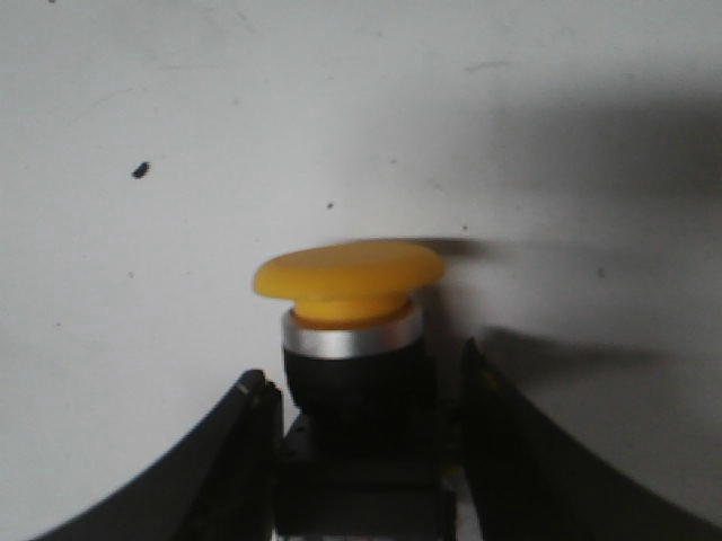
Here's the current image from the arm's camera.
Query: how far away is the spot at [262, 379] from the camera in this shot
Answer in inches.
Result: That's 4.2 in.
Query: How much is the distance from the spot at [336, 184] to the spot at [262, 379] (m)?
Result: I'd say 0.055 m.
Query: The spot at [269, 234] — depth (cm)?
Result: Depth: 14.9 cm.
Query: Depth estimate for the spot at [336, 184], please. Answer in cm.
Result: Depth: 14.0 cm.
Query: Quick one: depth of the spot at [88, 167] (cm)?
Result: It's roughly 17.0 cm from the lens.
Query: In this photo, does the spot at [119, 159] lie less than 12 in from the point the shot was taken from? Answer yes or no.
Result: yes
